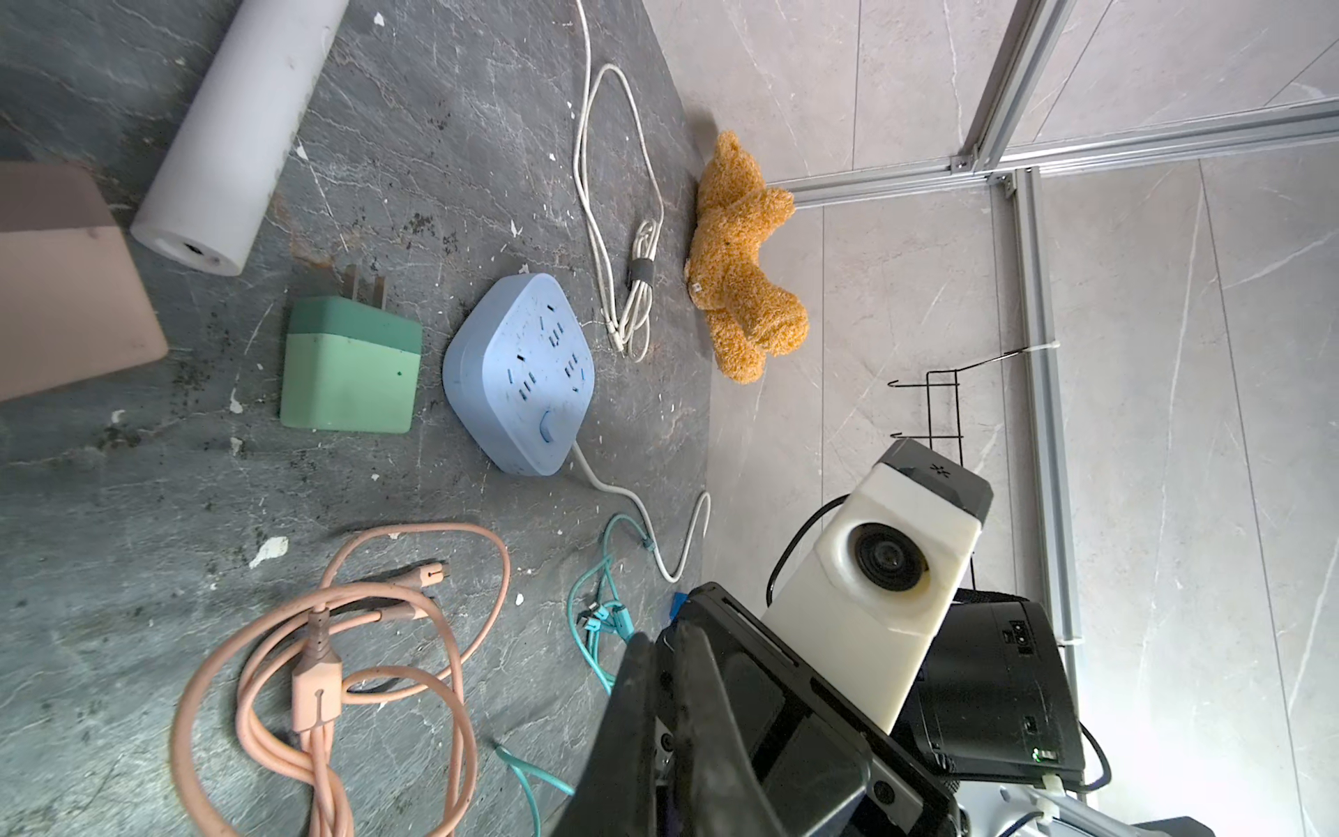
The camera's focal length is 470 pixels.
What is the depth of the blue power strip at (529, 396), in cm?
26.6
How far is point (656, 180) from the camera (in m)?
0.538
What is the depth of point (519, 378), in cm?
25.6
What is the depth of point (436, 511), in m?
0.242
